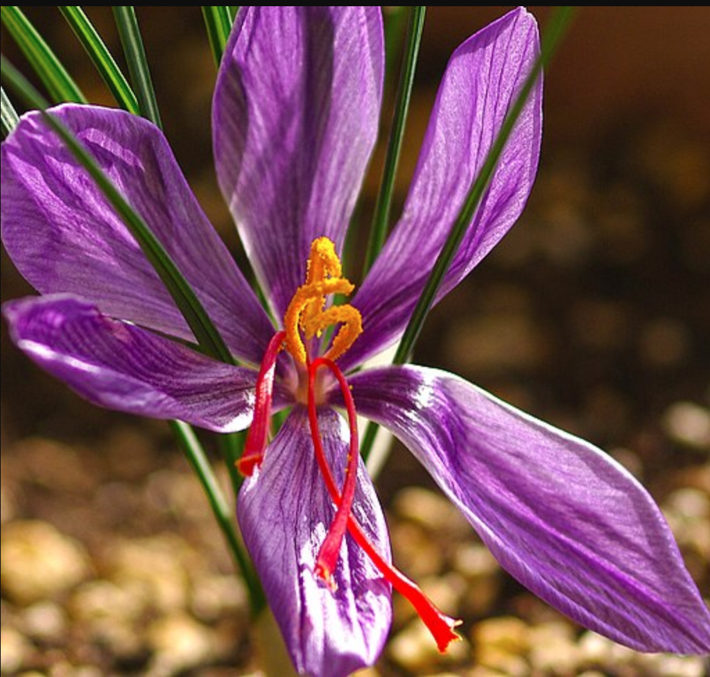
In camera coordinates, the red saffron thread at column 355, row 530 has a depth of 17.0 cm.
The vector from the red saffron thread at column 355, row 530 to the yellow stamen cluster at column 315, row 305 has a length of 2.5 cm.
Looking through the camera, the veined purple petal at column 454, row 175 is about 18.1 cm away.
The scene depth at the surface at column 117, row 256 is 17.7 cm.
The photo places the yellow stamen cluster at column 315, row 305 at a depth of 18.4 cm.
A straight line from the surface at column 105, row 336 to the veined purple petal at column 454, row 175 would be 3.8 cm long.
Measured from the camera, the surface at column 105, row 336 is 16.6 cm away.
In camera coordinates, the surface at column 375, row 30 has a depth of 17.9 cm.
